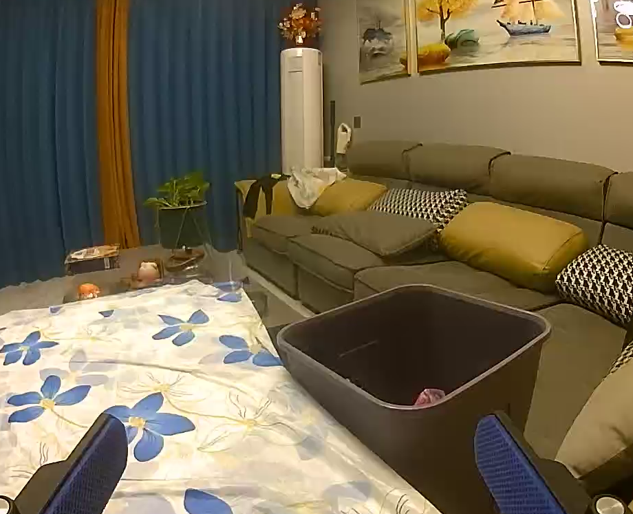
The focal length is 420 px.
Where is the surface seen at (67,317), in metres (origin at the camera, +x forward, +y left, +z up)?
(0.531, 0.357, -0.079)

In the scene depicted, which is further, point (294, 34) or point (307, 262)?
point (294, 34)

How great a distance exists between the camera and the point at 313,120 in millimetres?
3412

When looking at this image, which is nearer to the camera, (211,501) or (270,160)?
(211,501)

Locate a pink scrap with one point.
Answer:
[428,397]

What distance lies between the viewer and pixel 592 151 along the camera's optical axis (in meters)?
1.67

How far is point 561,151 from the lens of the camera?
1.82m

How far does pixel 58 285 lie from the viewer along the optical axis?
2.70 meters

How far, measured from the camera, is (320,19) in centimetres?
347.0

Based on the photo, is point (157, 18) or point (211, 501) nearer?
point (211, 501)

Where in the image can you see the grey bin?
(530, 335)

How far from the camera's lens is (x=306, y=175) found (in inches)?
116.39

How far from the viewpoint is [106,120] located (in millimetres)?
2913

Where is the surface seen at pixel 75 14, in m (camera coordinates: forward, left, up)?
(2.568, 1.846, 1.980)

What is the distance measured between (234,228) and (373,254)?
190.9 cm

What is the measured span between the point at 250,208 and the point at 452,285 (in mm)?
1727

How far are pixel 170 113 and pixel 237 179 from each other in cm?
80.7

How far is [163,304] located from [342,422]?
1.186 feet

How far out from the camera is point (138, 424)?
1.023ft
